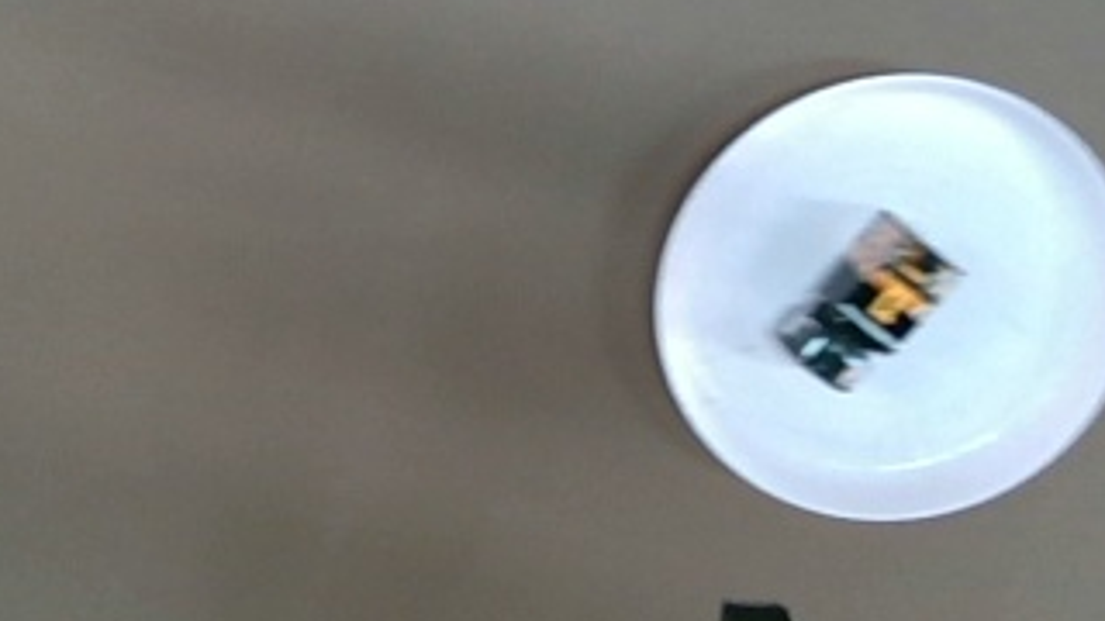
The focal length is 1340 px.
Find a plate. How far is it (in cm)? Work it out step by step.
Position in the image: (975, 401)
Endpoints: (896, 74), (896, 519)
Size in pixels = 519 - 74 = 445 px
Actual size ≈ 18.6 cm
Depth = focal length × actual size / size in pixels = 1340 × 18.6 / 445 = 56.0 cm
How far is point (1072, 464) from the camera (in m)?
0.552
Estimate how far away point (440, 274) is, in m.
0.550
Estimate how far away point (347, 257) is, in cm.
55.0
